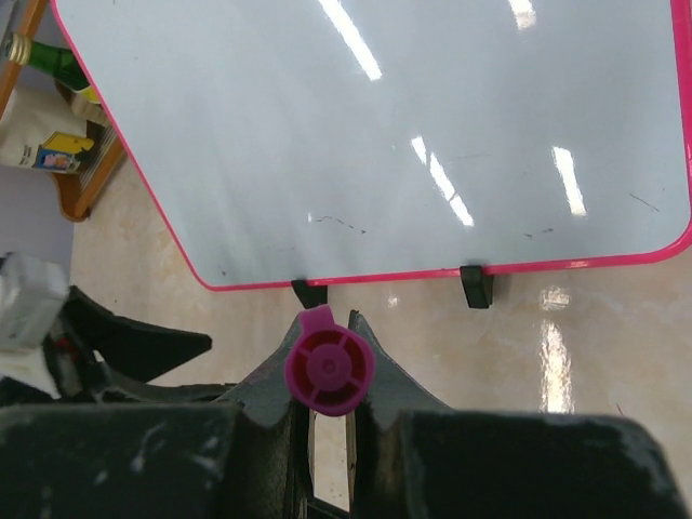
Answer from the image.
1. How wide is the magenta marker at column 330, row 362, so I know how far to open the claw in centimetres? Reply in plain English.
Around 1.5 centimeters, I'd say.
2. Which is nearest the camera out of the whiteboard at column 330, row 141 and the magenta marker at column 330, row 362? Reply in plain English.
The nearer one is the magenta marker.
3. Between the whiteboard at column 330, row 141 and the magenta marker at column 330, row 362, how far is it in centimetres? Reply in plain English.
Roughly 22.3 centimeters in a straight line.
